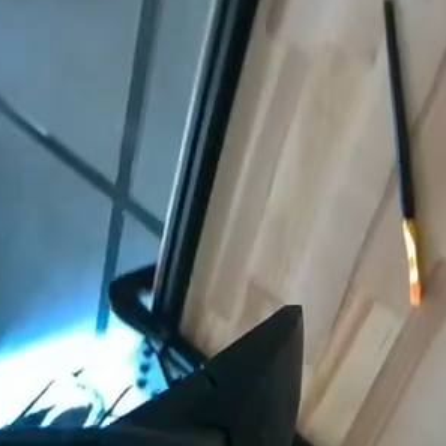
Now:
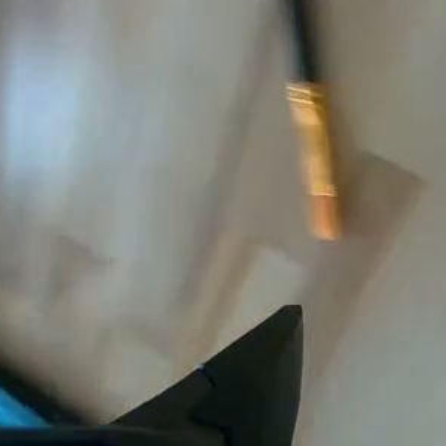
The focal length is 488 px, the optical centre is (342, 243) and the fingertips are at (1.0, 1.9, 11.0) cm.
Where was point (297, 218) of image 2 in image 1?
[401, 287]
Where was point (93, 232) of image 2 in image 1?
[276, 282]
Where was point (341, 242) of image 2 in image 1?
[422, 307]
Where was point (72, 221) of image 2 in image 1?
[264, 275]
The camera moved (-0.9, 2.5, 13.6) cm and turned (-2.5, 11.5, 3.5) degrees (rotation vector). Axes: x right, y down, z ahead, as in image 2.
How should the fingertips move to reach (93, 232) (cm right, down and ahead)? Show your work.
In image 1: (276, 282)
Lens distortion: small
Without the rotation = (276, 282) rotated by (2.5, -11.5, -3.5) degrees = (174, 269)
Parallax in x = 174 - 93 = 81 px
Pixels from centre = 174 - 342 = -168 px
Depth = (focal length · move right - pixels from centre · move ahead) / parallax = (488 · (-0.9) - (-168) · 13.6) / 81 = (-439.2 - (-2284.8)) / 81 = 1845.6 / 81 = 22.8 cm
Right of the camera = (x - centre x) · depth / focal length = (93 - 342) · 22.8 / 488 = -11.6 cm
Down from the camera = (y - centre y) · depth / focal length = (232 - 243) · 22.8 / 488 = -0.5 cm
Offset = (right, down, depth) - fingertips = (-11.6, -0.5, 22.8) - (1.0, 1.9, 11.0) = (-12.6, -2.4, 11.8) cm
Between the fingers? no
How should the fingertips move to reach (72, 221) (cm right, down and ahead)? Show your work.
In image 1: (264, 275)
Lens distortion: small
Without the rotation = (264, 275) rotated by (2.5, -11.5, -3.5) degrees = (161, 263)
Parallax in x = 161 - 72 = 89 px
Pixels from centre = 161 - 342 = -181 px
Depth = (focal length · move right - pixels from centre · move ahead) / parallax = (488 · (-0.9) - (-181) · 13.6) / 89 = (-439.2 - (-2461.6)) / 89 = 2022.4 / 89 = 22.7 cm
Right of the camera = (x - centre x) · depth / focal length = (72 - 342) · 22.7 / 488 = -12.6 cm
Down from the camera = (y - centre y) · depth / focal length = (221 - 243) · 22.7 / 488 = -1.0 cm
Offset = (right, down, depth) - fingertips = (-12.6, -1.0, 22.7) - (1.0, 1.9, 11.0) = (-13.6, -2.9, 11.7) cm
Between the fingers? no
